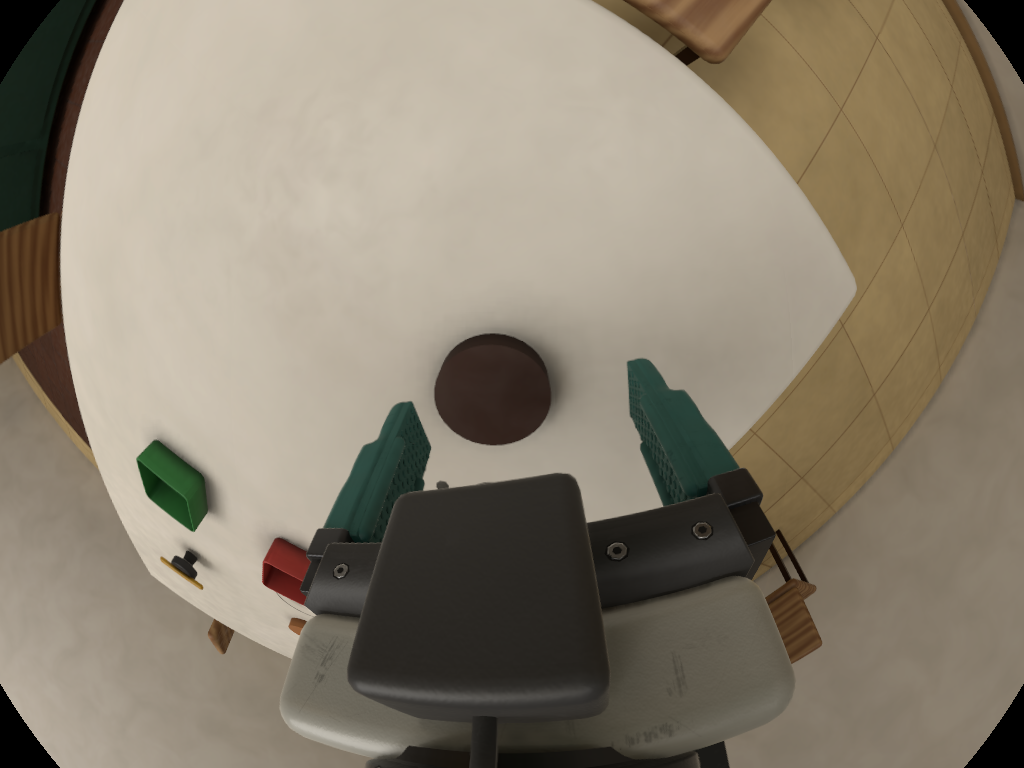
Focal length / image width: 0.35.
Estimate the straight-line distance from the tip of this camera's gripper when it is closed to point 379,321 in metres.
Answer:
0.135

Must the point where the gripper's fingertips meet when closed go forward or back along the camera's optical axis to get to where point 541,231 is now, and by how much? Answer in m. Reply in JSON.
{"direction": "forward", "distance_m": 0.048}

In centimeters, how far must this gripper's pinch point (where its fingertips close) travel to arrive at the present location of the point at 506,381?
7.8

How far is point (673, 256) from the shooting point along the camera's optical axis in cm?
21.0

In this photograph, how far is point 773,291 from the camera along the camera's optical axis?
0.217m

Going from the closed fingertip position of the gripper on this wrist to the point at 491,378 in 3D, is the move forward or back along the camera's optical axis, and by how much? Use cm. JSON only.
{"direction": "forward", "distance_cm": 7.5}

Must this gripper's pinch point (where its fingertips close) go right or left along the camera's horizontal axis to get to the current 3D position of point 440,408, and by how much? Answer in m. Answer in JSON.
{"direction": "left", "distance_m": 0.055}

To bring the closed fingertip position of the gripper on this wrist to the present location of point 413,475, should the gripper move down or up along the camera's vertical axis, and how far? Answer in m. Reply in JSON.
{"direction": "down", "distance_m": 0.027}

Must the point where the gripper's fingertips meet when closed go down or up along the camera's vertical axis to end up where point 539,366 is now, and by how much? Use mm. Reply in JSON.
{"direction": "up", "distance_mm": 22}

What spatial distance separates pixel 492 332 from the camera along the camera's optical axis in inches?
9.40

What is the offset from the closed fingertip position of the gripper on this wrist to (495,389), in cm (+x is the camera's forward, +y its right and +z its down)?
(7.9, -1.6, -0.7)

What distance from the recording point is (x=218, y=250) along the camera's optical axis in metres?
0.201

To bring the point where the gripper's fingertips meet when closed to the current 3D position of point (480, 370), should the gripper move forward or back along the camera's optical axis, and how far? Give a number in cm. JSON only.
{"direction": "forward", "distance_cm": 7.3}

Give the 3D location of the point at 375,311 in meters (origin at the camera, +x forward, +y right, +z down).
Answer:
(0.231, -0.094, -0.050)

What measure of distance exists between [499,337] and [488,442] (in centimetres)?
7.8

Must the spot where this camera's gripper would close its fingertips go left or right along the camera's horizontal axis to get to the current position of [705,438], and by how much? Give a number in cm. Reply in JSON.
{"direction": "right", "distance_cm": 5.2}

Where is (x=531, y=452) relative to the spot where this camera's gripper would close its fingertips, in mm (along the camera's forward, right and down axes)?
(132, 11, 46)

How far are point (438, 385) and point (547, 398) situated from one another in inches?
2.91

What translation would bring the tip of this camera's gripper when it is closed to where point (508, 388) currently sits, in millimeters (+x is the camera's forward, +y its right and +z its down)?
(79, -7, -7)

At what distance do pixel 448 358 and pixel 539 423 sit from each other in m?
0.078
